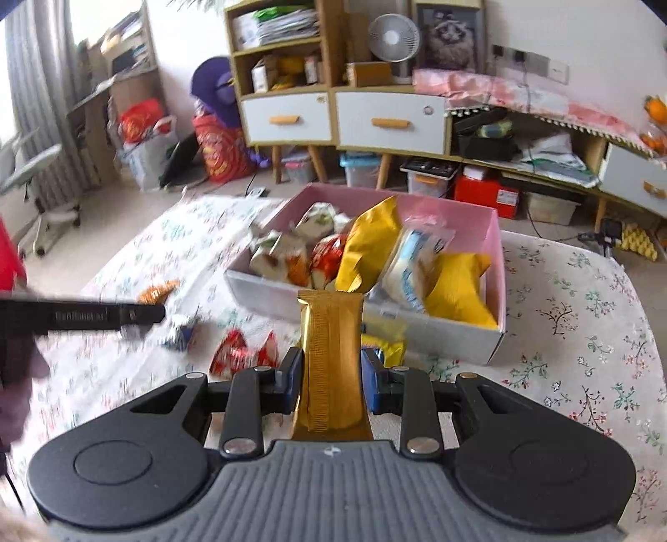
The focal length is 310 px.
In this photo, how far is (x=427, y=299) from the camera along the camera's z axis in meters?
0.237

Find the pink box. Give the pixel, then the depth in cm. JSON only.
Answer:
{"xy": [495, 267], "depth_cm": 27.1}

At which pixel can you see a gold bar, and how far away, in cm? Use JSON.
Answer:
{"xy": [331, 358], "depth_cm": 12.8}

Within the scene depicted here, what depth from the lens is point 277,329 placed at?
283mm

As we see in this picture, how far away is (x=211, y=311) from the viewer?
311 mm

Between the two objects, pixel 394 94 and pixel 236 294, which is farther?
pixel 394 94

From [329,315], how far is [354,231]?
0.481ft

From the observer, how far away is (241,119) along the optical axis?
1.049 metres

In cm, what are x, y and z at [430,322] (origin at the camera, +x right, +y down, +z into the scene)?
(7.2, 2.8, 21.6)

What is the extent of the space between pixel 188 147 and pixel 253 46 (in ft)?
2.194

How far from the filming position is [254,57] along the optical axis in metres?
0.927

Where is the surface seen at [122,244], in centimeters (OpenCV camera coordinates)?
(-89.5, -17.1, 111.1)

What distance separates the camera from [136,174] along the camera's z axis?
139.0 centimetres

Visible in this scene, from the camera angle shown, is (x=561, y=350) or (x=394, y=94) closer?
(x=561, y=350)

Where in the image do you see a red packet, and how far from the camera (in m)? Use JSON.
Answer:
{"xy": [241, 355], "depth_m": 0.230}

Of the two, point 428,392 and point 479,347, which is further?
point 479,347

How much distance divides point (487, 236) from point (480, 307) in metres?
0.158

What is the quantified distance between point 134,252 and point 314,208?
305 mm

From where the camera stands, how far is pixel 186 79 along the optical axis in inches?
49.59

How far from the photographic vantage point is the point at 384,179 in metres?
1.068
